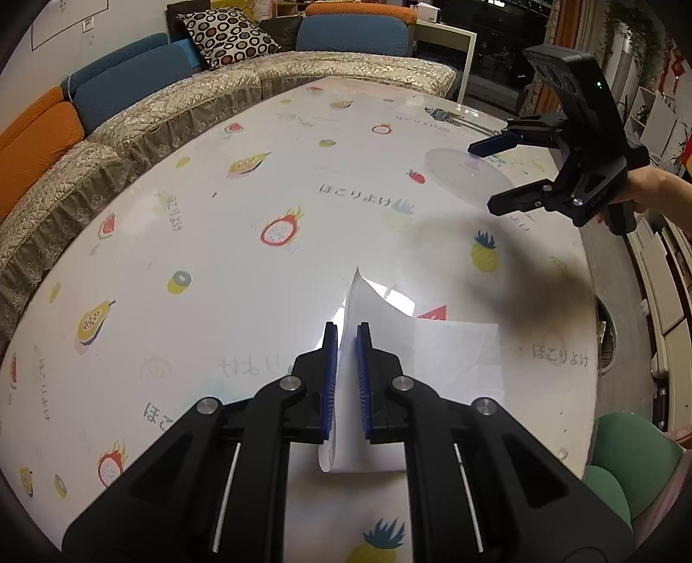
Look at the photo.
Estimate the distance from the camera to the point at x=266, y=302. Report lengths in cm. Digits only. 20.7
Depth reading at the point at x=463, y=77? Report lengths in cm. Digits only. 143.0
Work out which of the point at x=271, y=70 and the point at x=415, y=101 is closer to the camera. point at x=415, y=101
Find the distance between the point at x=228, y=420 and the camera. Report lengths in cm. Digits only. 6.5
does the point at x=220, y=261 sit further than 50 centimeters away from the lens
(yes/no) no
The point at x=519, y=195 is how far from the camera? Report lengths in cm. Digits only. 15.6
